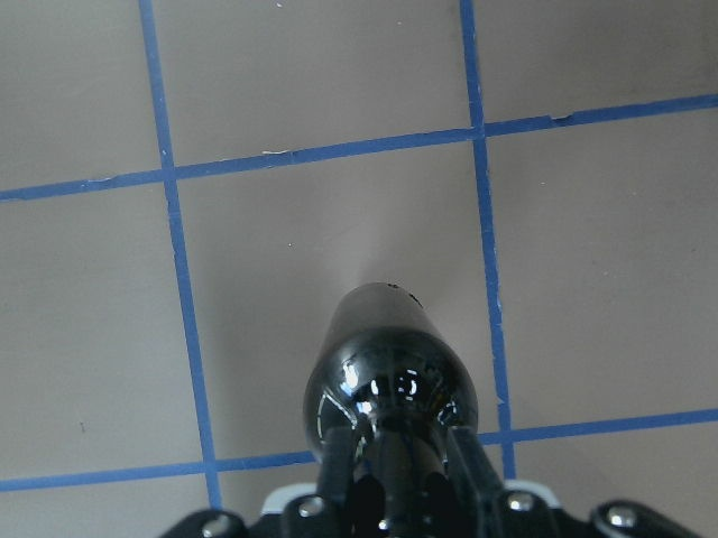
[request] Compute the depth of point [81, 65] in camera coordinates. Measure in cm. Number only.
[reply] 40.1
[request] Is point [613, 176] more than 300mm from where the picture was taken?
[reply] Yes.
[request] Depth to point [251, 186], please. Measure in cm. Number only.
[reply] 40.2
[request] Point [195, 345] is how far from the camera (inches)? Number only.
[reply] 16.4
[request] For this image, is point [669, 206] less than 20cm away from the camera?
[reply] No.
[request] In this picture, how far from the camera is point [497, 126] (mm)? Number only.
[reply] 389
